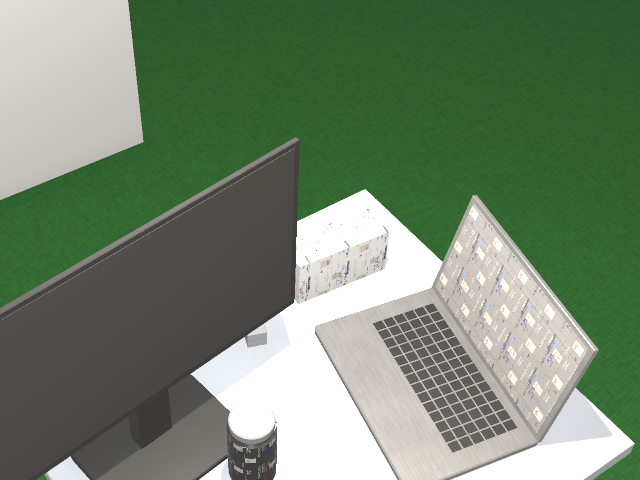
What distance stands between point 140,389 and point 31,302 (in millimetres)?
297

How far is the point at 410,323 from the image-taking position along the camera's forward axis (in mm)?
1691

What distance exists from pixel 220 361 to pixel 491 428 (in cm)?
42.9

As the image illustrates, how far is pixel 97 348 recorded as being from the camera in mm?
1279

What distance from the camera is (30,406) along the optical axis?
4.096 ft

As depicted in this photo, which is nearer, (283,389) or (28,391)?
(28,391)

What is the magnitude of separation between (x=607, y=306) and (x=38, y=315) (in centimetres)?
190.7

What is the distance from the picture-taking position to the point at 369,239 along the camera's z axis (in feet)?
5.60

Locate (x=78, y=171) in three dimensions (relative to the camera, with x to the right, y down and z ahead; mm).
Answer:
(-700, -198, 3024)

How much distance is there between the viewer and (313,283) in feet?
5.60

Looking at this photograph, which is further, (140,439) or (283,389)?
(283,389)

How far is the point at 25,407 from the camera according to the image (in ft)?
4.08

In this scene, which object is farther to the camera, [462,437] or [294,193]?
[462,437]

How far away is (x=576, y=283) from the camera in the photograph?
2794 millimetres

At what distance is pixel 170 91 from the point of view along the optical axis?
10.816 feet

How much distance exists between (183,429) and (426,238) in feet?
4.82

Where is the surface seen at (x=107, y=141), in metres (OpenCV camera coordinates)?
(-0.617, -0.286, 3.030)
